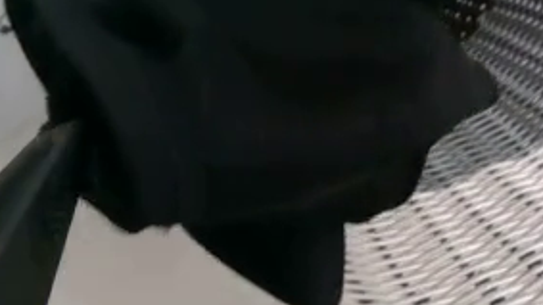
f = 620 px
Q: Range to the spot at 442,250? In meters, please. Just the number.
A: 0.391
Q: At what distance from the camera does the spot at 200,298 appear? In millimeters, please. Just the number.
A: 807
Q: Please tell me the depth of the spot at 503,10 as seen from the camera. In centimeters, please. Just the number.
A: 53.1
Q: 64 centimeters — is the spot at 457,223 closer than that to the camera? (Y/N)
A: Y
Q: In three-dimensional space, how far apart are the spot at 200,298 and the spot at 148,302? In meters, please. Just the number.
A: 0.067
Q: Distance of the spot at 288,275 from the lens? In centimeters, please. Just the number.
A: 23.9
